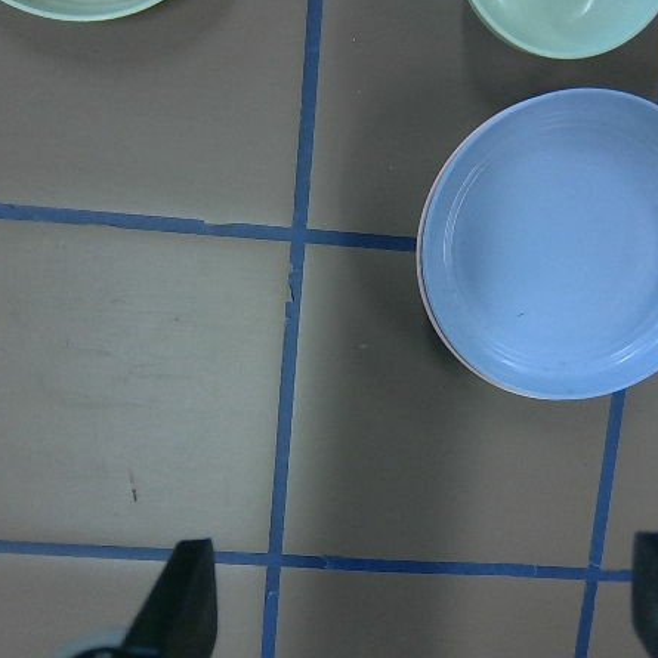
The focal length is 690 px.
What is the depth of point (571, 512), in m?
0.52
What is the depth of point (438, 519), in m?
0.51
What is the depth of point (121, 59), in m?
0.45
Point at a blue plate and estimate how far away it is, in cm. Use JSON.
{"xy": [574, 235], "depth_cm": 48.1}
